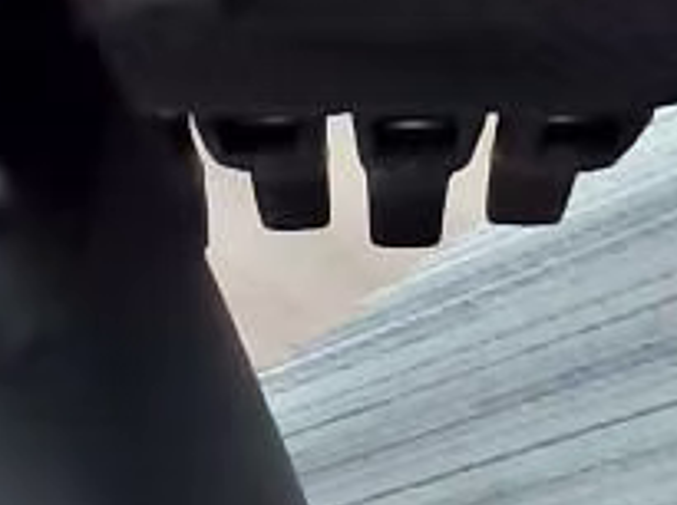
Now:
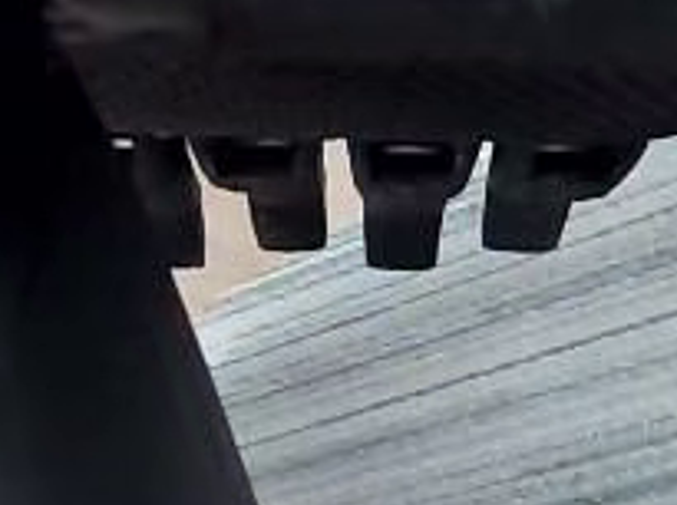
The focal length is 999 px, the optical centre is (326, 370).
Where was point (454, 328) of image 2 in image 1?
[450, 420]
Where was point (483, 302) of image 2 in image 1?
[479, 394]
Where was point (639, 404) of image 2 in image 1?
[630, 496]
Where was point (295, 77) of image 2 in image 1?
on the gripper
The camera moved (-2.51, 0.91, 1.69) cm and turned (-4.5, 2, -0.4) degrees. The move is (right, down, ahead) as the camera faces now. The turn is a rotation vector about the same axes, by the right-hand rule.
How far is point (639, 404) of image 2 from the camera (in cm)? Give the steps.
In image 1: (630, 496)
Lens distortion: small
Corrected for the turn = (630, 496) rotated by (4.5, -2, 0.4) degrees = (590, 418)
Shift in x = 590 - 639 = -49 px
Pixels from centre = 590 - 326 = 264 px
Depth = (focal length * move right - pixels from centre * move ahead) / shift = (999 * (-2.51) - 264 * 1.69) / (-49) = (-2507.49 - 446.16) / (-49) = -2953.65 / (-49) = 60.3 cm
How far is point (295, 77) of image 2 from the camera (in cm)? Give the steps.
In image 1: it moves with the camera, so can't triangulate
Depth by eye ≈ 6.8 cm
